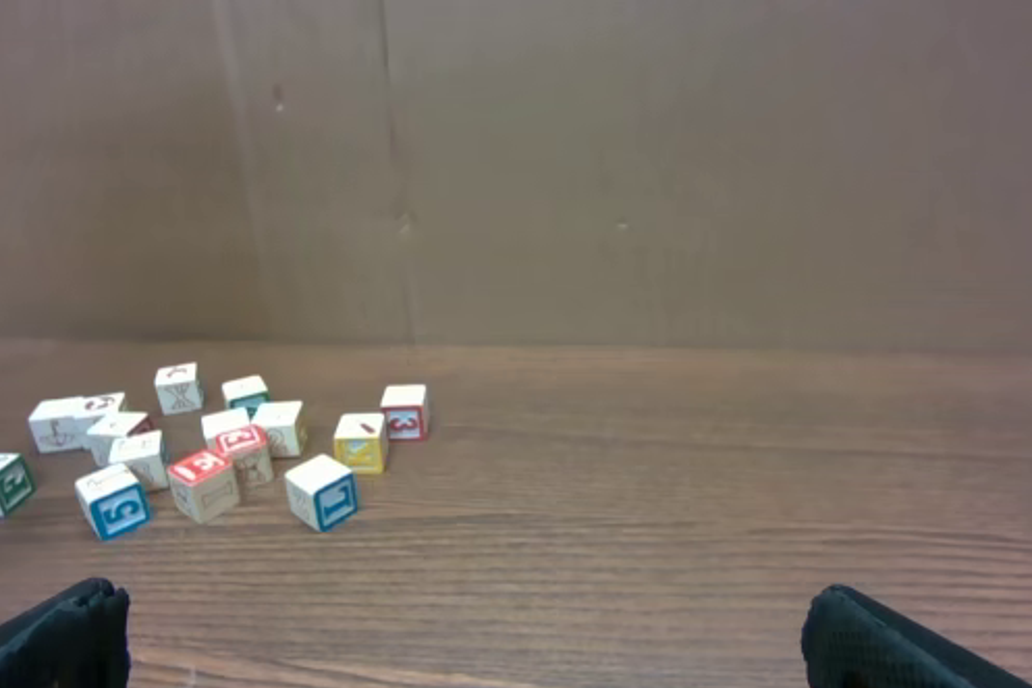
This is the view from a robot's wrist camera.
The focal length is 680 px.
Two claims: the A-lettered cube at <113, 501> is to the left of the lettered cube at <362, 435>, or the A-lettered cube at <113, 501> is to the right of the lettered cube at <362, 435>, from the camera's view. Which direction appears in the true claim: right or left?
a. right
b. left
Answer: b. left
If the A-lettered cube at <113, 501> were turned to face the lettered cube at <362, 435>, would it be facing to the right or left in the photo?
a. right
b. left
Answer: a. right
